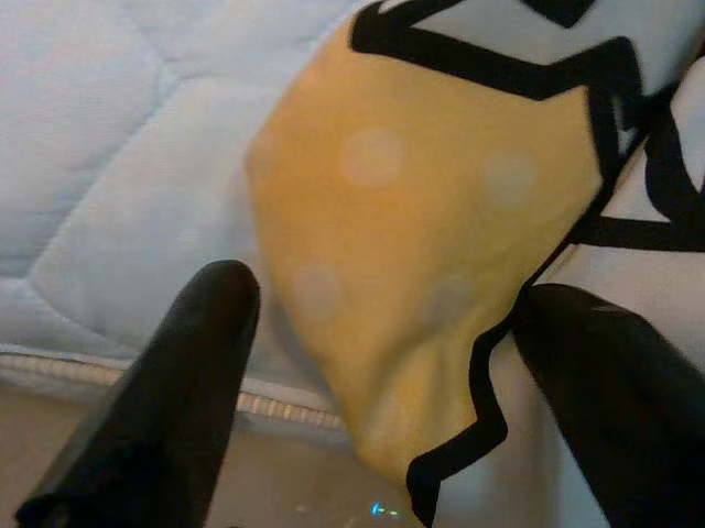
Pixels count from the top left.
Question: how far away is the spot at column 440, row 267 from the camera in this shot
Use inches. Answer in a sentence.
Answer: The spot at column 440, row 267 has a depth from the camera of 3.4in.

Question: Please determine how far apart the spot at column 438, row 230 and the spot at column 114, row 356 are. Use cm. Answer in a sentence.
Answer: Measured in 3D, the distance from the spot at column 438, row 230 to the spot at column 114, row 356 is 9.4cm.

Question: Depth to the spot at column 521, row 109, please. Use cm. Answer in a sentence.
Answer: The range from the camera to the spot at column 521, row 109 is 8.6cm.

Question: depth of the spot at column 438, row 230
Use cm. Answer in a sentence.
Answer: The spot at column 438, row 230 appears at a camera distance of 8.5cm.

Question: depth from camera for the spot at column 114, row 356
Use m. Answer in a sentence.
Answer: In camera coordinates, the spot at column 114, row 356 has a depth of 0.120m.

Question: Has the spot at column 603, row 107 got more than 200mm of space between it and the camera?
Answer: No.

